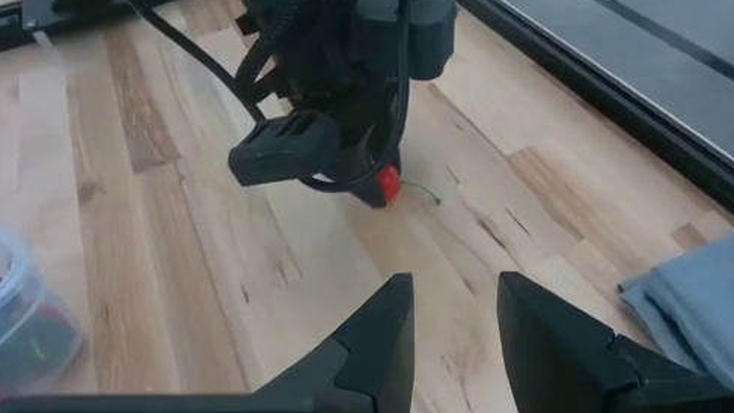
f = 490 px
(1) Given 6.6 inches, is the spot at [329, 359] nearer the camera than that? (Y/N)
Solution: Y
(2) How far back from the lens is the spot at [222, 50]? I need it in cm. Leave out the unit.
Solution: 52.3
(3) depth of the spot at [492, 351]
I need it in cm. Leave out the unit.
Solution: 27.4
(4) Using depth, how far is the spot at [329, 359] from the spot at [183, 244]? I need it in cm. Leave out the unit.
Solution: 31.6
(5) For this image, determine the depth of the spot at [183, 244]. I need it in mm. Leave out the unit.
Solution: 358
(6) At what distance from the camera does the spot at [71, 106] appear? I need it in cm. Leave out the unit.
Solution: 49.0
